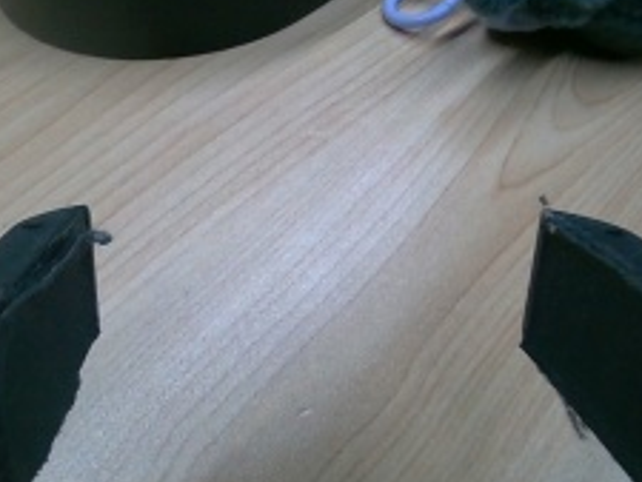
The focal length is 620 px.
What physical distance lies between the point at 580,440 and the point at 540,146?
85mm

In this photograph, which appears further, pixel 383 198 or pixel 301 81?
pixel 301 81

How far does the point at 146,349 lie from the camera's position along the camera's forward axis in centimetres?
14.4

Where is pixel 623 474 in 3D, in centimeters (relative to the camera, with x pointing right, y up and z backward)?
(6.0, -4.7, -13.4)

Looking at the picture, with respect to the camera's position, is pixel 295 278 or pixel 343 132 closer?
pixel 295 278

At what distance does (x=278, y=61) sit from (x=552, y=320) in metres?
0.141

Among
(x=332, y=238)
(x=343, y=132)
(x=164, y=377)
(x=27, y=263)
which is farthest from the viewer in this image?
(x=343, y=132)

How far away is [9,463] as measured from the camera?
68 millimetres

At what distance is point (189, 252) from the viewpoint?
16.1 cm

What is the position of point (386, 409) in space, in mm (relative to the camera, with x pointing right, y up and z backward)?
(14, -37, -139)

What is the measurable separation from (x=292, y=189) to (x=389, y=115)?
4.2 cm

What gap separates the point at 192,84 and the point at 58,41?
5.3 cm

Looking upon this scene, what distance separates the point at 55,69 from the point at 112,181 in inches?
2.29

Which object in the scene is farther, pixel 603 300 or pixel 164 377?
pixel 164 377

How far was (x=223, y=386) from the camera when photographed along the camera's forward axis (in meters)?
0.140

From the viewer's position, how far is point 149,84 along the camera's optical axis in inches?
7.80

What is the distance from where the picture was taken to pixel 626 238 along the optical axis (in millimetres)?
90

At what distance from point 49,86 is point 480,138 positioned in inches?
5.47

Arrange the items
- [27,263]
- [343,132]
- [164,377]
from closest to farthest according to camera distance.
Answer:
[27,263], [164,377], [343,132]

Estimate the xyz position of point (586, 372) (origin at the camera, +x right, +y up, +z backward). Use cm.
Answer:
(3.5, -1.8, -8.9)

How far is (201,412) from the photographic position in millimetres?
137

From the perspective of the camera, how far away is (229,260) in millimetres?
160

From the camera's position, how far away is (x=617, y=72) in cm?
20.7
